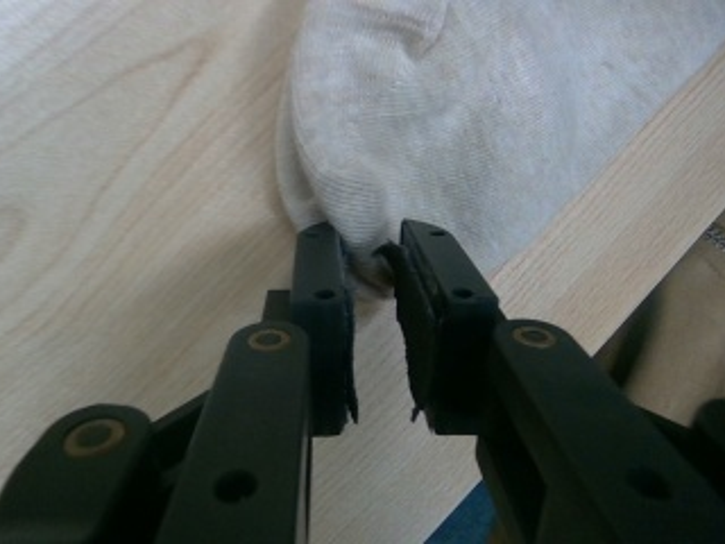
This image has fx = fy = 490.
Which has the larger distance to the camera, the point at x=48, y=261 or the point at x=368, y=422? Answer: point at x=368, y=422
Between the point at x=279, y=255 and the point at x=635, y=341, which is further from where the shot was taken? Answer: point at x=635, y=341
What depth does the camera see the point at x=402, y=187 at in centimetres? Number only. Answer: 9.9
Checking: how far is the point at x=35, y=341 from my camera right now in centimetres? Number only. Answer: 9.5
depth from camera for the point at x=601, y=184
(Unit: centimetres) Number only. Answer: 13.4
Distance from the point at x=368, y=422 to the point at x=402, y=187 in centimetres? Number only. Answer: 5.9
